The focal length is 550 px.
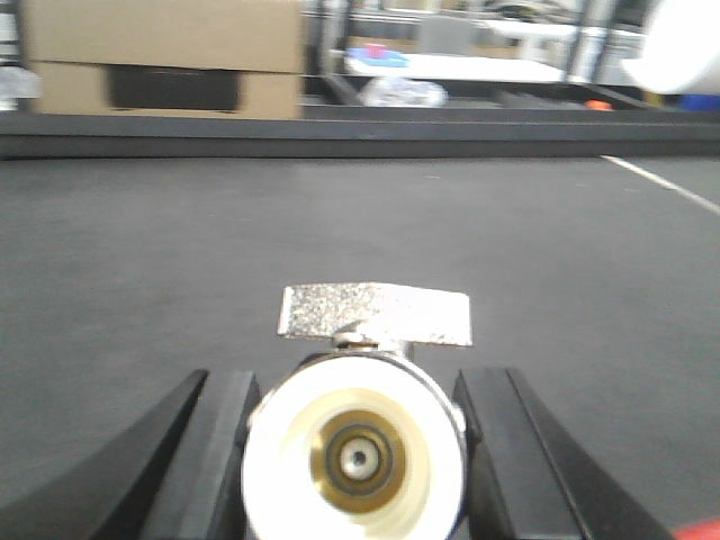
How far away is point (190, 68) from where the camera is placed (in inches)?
42.74

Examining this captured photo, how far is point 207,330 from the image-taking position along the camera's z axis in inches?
23.54

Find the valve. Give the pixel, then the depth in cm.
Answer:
(354, 451), 10.4 cm

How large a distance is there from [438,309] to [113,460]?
0.087 metres

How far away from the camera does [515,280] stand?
0.751 m

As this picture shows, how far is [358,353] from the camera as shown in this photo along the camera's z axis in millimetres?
109

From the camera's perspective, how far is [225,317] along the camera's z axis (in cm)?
62.3

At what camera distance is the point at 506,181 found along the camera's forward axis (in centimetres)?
110.9

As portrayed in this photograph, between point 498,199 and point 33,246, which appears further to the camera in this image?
point 498,199

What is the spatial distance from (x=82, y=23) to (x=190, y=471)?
3.636 ft

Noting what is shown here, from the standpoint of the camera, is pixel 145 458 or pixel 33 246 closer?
pixel 145 458

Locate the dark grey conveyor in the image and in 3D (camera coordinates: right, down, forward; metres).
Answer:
(170, 259), at (-0.229, 0.018, 0.724)

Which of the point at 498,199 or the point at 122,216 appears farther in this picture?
the point at 498,199

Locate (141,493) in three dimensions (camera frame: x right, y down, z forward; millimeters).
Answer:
(-28, 34, 77)

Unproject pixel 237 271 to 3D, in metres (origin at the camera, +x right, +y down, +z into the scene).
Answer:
(-0.139, 0.033, 0.711)

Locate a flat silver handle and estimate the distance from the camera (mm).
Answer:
(374, 314), 139 mm

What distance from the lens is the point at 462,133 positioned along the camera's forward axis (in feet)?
3.954

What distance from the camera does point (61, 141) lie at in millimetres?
987

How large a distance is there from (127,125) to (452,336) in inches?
39.00

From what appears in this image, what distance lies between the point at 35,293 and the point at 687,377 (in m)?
0.714
